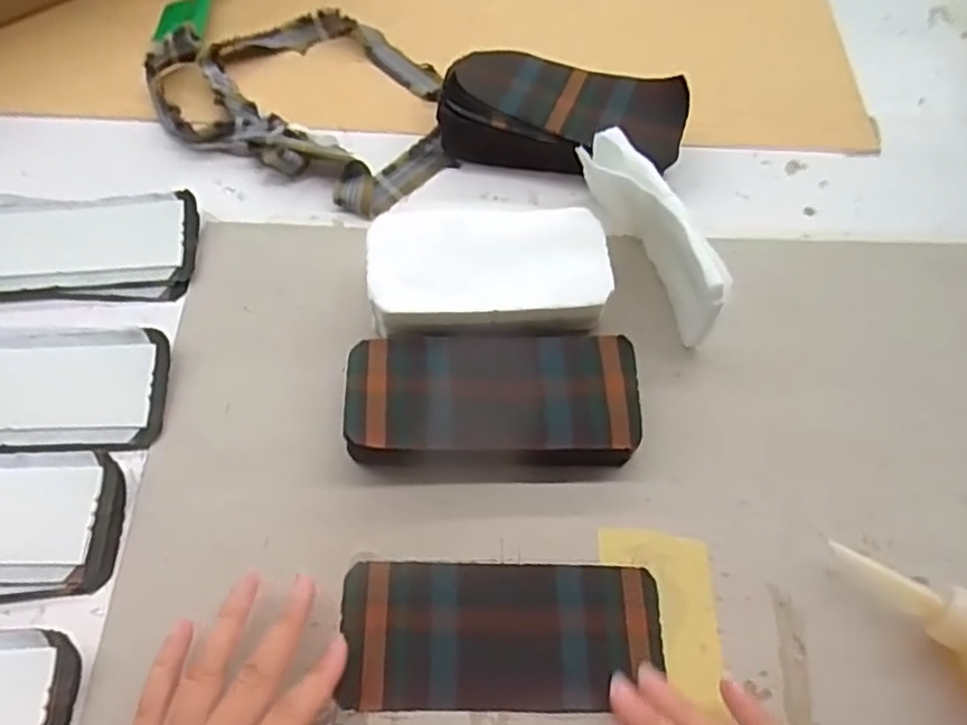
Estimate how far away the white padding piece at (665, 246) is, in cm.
44.5
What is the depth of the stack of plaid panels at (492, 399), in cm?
40.6
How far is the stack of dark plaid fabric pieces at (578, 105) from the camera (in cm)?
51.0
